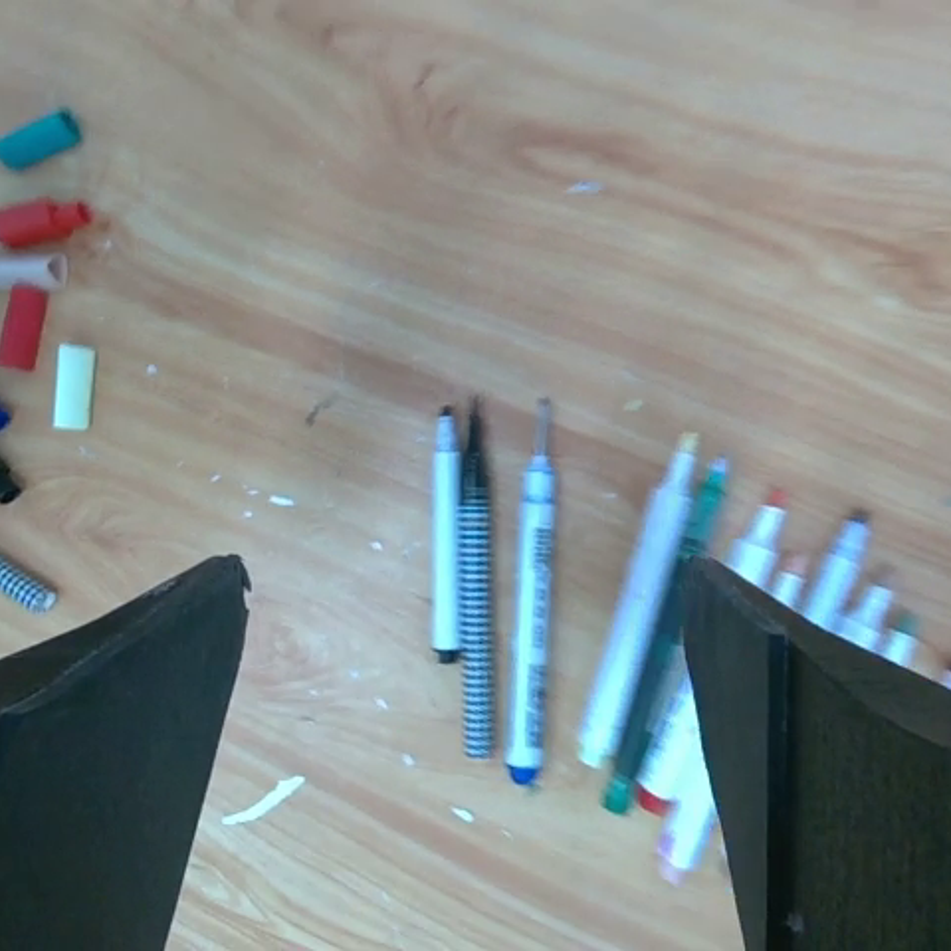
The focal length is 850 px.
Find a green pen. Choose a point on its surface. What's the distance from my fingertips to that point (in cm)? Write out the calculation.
Where the fingertips would meet: at (461, 583), depth ≈ 14.9 cm
Green pen: at (710, 496), depth ≈ 27.7 cm
Ahead = object depth − fingertip depth = 27.7 − 14.9 = 12.8 cm
Right of the fingertips ≈ 7.6 cm
Down from the fingertips ≈ -1.1 cm
Distance = √(ahead² + right² + down²) = √(12.8² + 7.6² + (-1.1)²) = 14.9 cm
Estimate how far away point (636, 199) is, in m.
0.290
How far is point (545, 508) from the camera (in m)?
0.281
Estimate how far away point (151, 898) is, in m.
0.110
